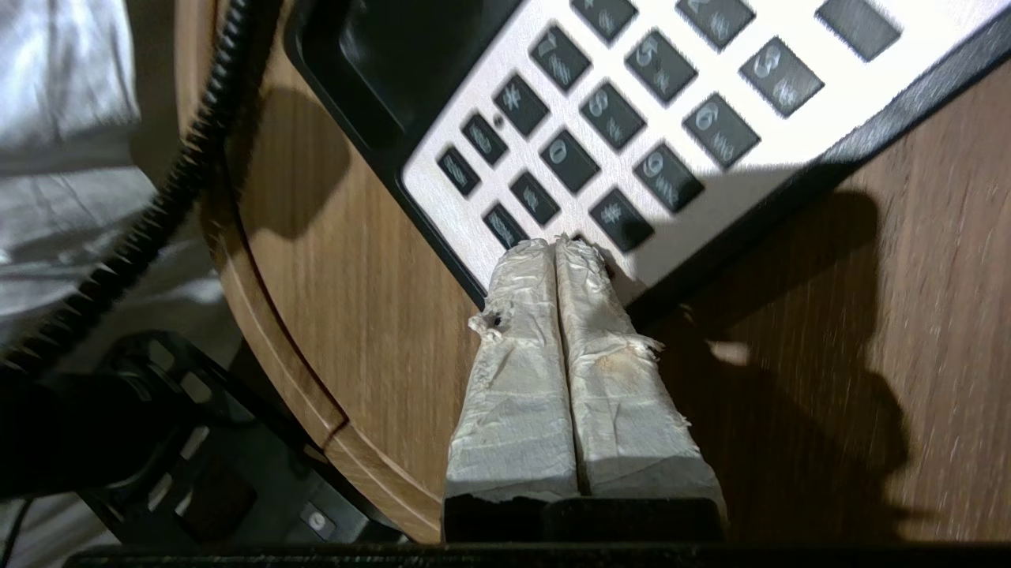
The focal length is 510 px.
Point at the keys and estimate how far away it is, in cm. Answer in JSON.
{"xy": [569, 158], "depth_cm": 13.0}
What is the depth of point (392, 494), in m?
0.207
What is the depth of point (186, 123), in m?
0.237
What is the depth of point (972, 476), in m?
0.136
